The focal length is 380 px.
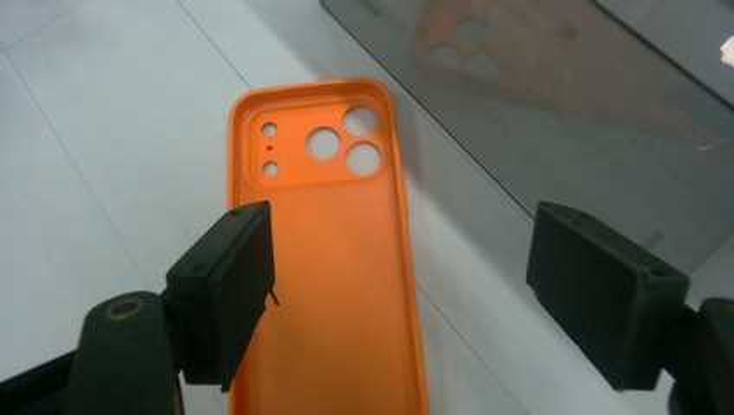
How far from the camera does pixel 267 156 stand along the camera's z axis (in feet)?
0.580

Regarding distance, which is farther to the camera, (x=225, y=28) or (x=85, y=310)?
(x=225, y=28)

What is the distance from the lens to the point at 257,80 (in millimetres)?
193

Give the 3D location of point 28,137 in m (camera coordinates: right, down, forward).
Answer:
(-0.173, -0.036, 0.191)

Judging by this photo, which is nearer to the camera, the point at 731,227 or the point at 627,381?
the point at 627,381

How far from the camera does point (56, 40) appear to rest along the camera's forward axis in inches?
8.14

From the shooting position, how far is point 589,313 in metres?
0.079

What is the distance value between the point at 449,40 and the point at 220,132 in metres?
0.123

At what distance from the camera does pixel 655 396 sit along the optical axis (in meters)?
0.139

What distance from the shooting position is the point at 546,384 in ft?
0.481

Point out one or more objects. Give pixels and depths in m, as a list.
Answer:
- orange phone case (334, 260): 0.163 m
- grey box (556, 95): 0.176 m

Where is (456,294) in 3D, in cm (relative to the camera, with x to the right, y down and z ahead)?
(3.8, 3.7, 15.8)

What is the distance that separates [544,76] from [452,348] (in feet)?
0.436

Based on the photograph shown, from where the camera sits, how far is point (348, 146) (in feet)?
0.579

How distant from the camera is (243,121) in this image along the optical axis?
180 millimetres

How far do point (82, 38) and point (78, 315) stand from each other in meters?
0.150

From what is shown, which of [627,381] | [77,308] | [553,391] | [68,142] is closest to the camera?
[627,381]

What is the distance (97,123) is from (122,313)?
0.173 metres
